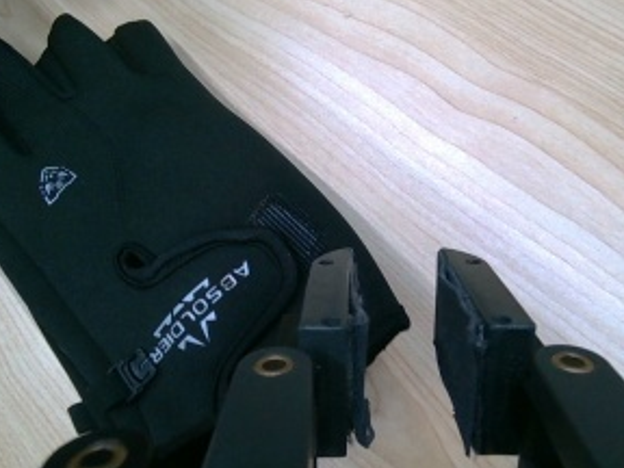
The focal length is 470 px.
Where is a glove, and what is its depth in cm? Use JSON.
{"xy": [154, 226], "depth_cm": 15.5}
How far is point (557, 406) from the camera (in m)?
0.061
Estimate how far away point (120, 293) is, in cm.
15.2
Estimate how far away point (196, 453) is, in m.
0.062
